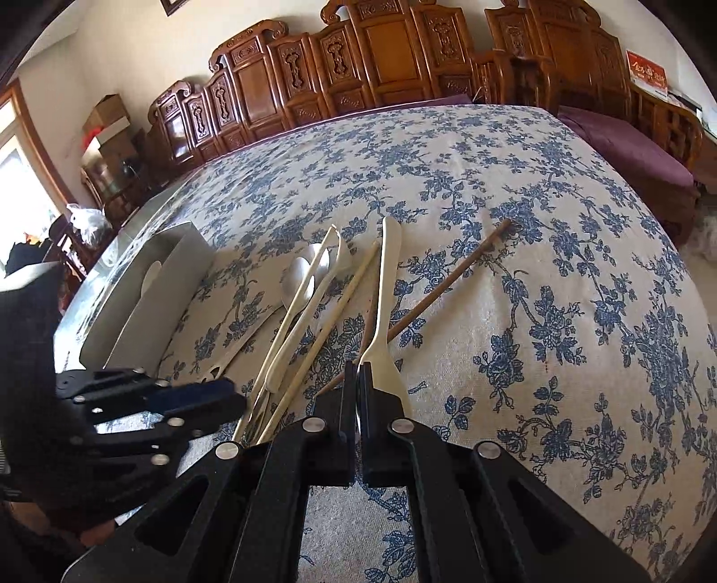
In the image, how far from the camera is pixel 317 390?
16.4 centimetres

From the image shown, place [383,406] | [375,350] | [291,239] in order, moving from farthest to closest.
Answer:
[291,239] > [375,350] > [383,406]

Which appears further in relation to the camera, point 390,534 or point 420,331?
point 420,331

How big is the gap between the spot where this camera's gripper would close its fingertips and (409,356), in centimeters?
4.5

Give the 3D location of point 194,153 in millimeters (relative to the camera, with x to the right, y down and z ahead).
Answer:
(-1044, -957, 1358)

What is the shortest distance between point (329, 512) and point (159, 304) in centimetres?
23.8

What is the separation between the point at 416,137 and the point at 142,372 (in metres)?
0.453

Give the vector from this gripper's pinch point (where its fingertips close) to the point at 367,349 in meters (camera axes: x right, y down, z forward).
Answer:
(0.005, -0.008, 0.041)

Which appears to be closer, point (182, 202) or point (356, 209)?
point (356, 209)

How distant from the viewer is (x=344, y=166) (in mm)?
358

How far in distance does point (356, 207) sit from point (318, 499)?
0.261 m

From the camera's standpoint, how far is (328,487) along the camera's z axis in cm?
12.4

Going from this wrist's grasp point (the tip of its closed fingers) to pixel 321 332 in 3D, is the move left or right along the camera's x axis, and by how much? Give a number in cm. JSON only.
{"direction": "left", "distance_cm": 2.5}

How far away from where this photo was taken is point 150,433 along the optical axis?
9.5 cm

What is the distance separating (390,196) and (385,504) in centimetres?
26.9

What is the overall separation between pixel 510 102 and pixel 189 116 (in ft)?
5.676

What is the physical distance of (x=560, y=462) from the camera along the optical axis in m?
0.095

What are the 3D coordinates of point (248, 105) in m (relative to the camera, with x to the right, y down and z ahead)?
(-0.571, -1.041, 1.104)

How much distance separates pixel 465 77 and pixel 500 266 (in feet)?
3.767

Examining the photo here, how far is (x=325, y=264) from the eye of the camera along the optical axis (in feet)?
0.704

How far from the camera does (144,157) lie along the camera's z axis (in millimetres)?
1374

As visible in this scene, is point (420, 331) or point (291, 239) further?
point (291, 239)

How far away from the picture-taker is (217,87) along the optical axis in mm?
1045

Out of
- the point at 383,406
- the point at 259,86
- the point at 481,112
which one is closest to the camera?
the point at 383,406

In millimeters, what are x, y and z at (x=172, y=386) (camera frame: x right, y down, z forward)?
(-115, 52, 138)

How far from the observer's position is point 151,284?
0.214 meters

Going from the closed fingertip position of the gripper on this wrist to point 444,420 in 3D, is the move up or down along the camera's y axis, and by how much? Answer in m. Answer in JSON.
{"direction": "down", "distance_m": 0.026}
